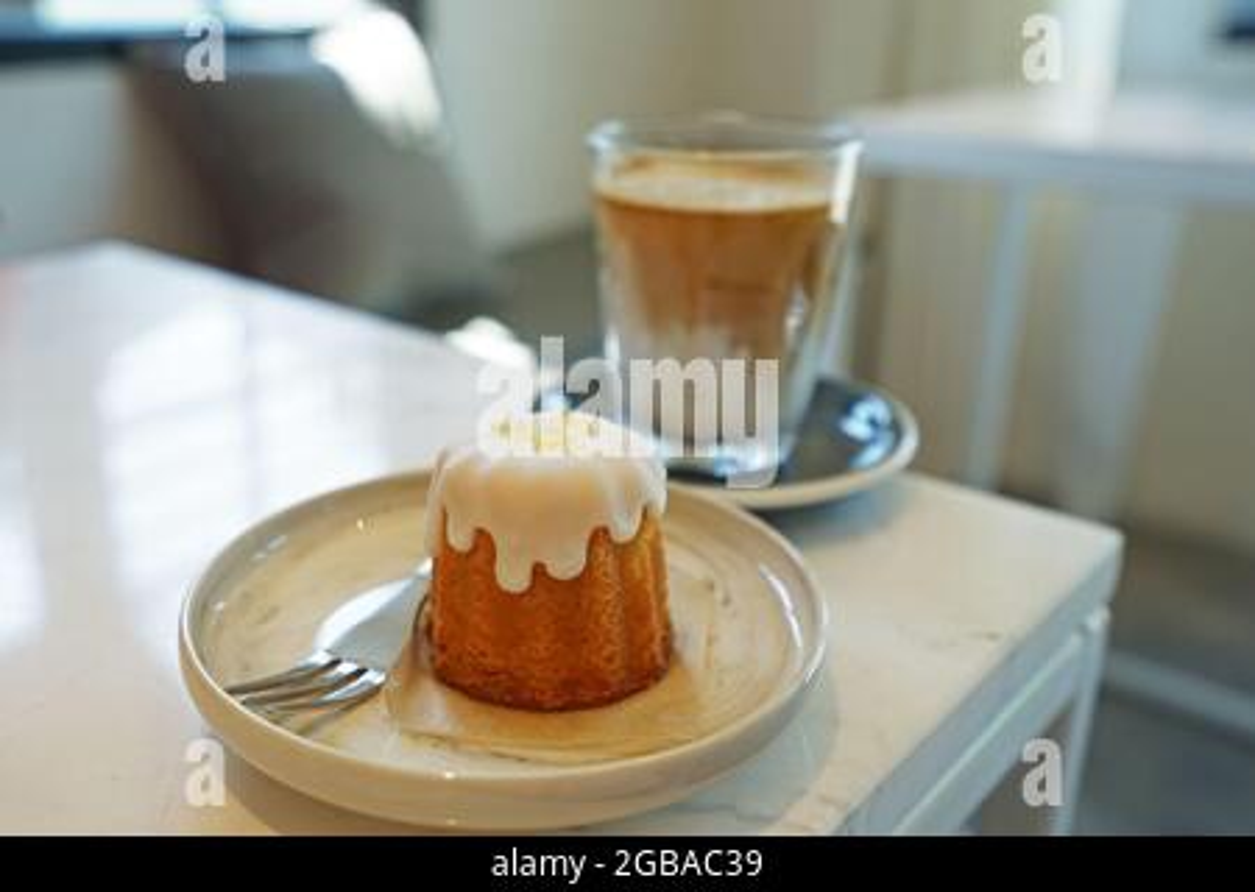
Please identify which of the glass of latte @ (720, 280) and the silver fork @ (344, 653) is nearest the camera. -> The nearer one is the silver fork.
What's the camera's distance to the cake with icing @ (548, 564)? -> Somewhere near 398 millimeters.
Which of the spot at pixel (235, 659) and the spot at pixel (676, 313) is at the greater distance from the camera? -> The spot at pixel (676, 313) is the more distant one.
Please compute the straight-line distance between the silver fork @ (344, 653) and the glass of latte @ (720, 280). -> Close to 176 millimeters.
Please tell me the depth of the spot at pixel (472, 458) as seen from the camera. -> About 404 millimeters from the camera.
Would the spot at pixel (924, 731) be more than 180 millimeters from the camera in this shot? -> Yes.
